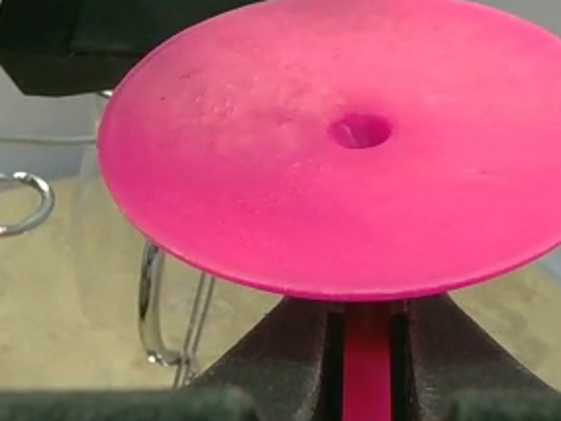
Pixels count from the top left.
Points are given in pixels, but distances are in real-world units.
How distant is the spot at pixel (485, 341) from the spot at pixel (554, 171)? 24 millimetres.
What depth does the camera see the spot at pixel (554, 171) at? 96 millimetres.
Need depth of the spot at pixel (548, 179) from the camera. 95 millimetres.
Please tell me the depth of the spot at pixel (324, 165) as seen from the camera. 103 millimetres.
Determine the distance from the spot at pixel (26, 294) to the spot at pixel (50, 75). 570 millimetres.
